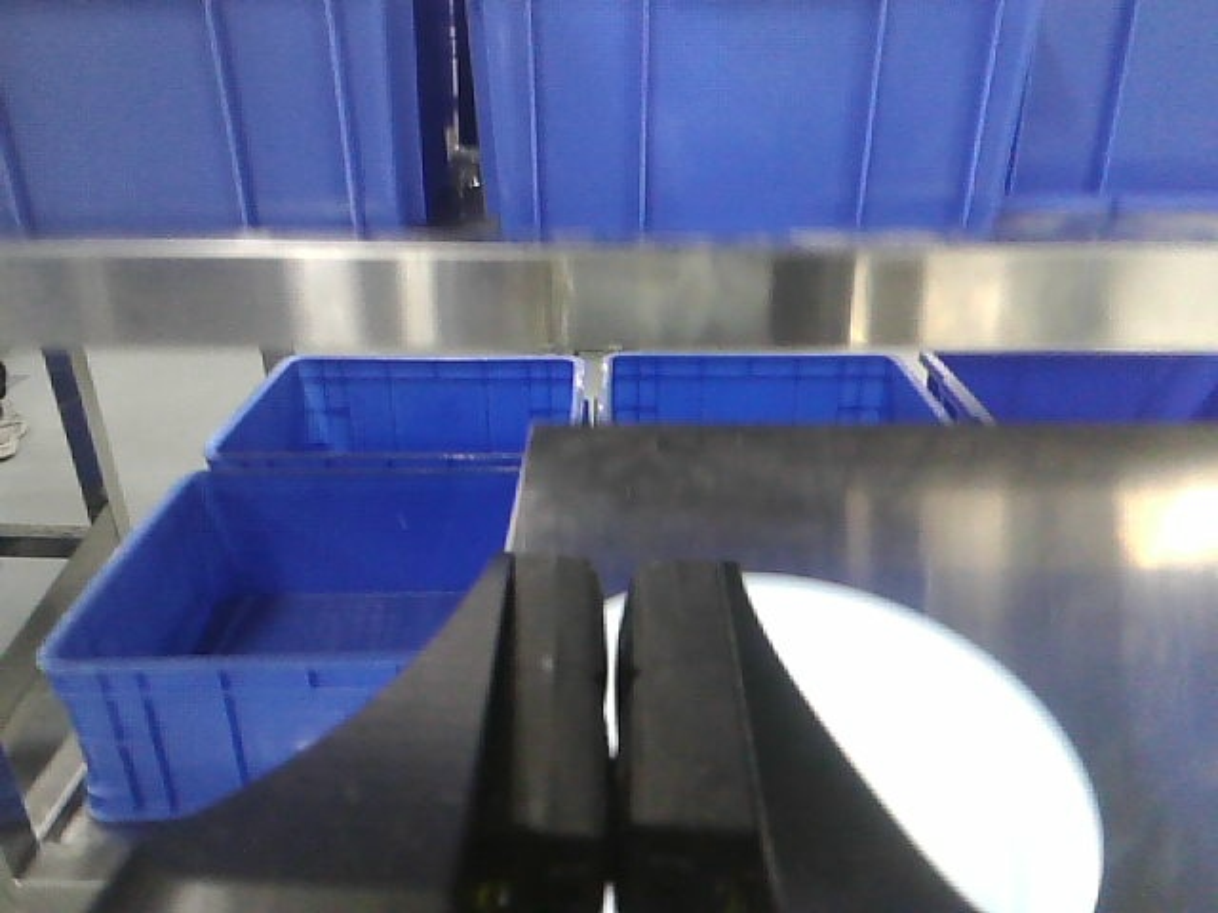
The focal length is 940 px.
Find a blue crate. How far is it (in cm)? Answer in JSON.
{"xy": [356, 413], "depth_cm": 134.2}
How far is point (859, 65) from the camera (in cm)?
55.1
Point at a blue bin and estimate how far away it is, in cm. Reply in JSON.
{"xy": [273, 594], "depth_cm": 110.4}
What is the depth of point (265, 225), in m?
0.580
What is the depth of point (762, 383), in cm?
128.7
